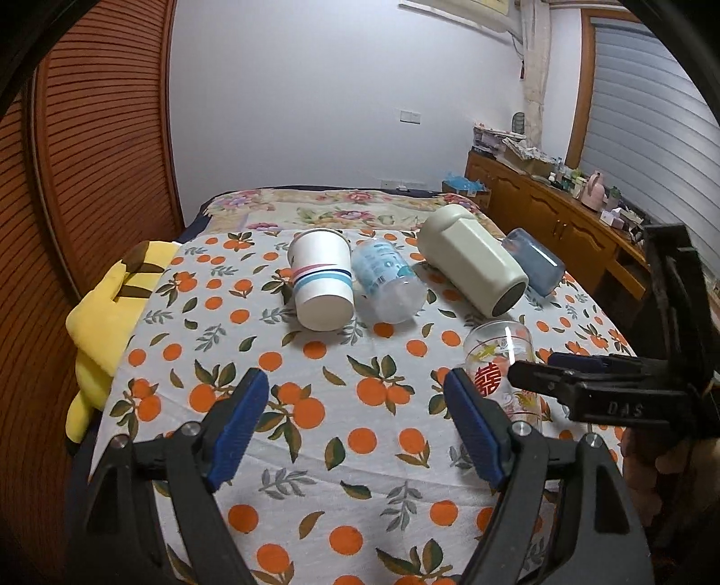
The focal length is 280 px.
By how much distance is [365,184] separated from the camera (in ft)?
6.986

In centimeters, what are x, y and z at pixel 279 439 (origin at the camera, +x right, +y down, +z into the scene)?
(-5.6, 10.1, 17.6)

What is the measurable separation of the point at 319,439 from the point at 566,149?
2351 mm

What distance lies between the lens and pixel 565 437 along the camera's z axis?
182 mm

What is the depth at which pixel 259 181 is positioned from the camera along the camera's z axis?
1.919m

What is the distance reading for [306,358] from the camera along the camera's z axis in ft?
0.774

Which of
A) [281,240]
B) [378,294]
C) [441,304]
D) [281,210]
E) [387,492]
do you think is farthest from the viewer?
[281,210]

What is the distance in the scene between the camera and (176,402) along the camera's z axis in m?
0.179

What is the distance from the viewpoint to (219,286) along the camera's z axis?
0.971ft

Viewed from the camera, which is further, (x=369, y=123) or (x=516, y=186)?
(x=369, y=123)

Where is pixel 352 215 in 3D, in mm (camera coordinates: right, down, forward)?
(-23, -356, 1136)

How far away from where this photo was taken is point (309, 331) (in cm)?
26.1

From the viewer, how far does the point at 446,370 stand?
24.1 cm

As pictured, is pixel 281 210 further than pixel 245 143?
No

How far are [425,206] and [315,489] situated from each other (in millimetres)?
1382

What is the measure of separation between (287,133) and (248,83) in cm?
51.6

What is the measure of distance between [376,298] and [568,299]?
348 millimetres
